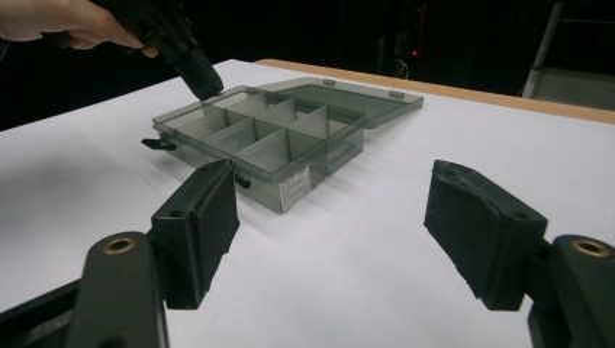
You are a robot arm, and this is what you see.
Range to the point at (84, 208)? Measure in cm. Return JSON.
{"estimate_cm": 28.9}

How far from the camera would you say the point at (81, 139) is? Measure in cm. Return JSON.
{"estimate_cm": 41.3}

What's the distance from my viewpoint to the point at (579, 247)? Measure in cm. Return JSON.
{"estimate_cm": 6.3}

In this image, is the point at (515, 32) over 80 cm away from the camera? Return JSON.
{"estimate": true}

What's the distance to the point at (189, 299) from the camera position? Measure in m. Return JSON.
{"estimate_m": 0.074}

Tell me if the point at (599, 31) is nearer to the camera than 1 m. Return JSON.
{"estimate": false}

